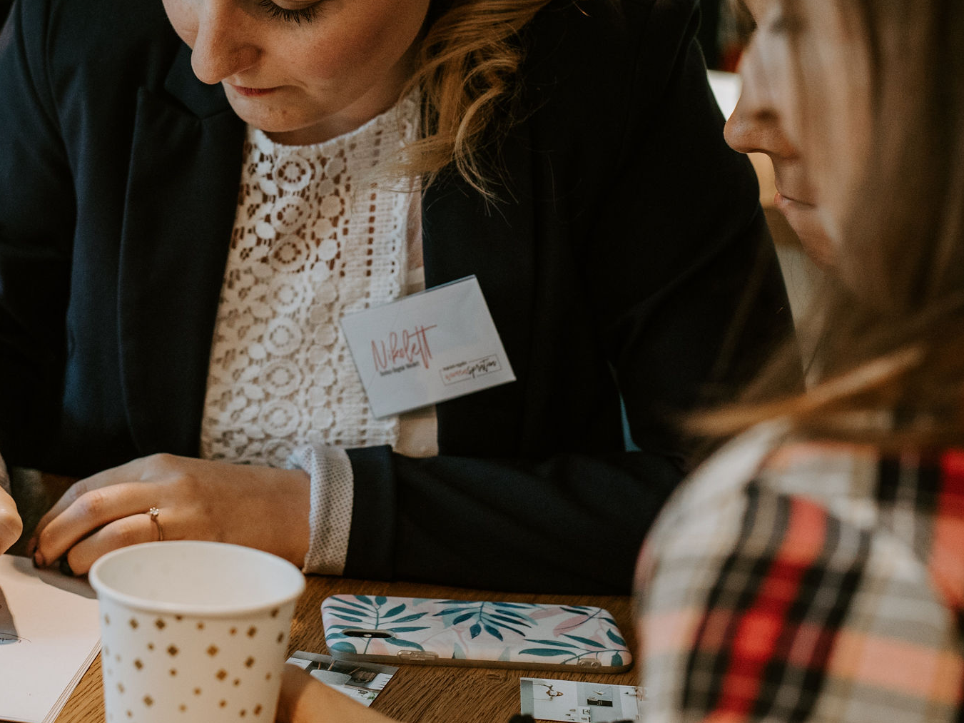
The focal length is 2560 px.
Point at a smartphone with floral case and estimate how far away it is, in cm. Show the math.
Position in the image: (473, 634)
Opposite edges: (325, 623), (626, 646)
Size in pixels = √((626 - 325)² + (646 - 623)²) = 302 px
Physical size ≈ 14.8 cm
Distance = focal length × physical size / size in pixels = 2560 × 14.8 / 302 = 125.5 cm
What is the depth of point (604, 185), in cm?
147.9
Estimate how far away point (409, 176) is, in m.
1.500
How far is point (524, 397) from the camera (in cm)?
148.8
